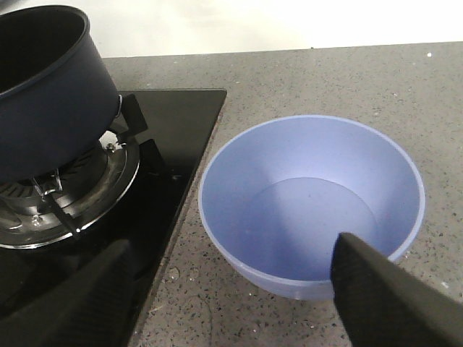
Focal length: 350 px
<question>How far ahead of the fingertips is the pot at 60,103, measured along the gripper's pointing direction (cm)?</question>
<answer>17.4cm.</answer>
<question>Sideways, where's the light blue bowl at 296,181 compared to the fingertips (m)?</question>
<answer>0.059m right.</answer>
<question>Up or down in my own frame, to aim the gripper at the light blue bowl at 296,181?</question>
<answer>Down.</answer>
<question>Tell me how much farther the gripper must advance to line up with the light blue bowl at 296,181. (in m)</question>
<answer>0.195m.</answer>
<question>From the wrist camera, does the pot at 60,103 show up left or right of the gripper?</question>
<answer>Left.</answer>
